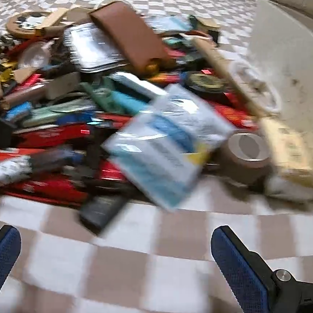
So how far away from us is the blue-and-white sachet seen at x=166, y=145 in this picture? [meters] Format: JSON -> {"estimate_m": 0.164}
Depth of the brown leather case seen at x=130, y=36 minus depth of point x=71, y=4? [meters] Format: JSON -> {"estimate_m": -0.256}
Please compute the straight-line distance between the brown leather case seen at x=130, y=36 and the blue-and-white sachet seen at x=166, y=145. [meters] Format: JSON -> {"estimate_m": 0.132}
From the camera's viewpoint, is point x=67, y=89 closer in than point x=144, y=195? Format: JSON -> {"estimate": false}
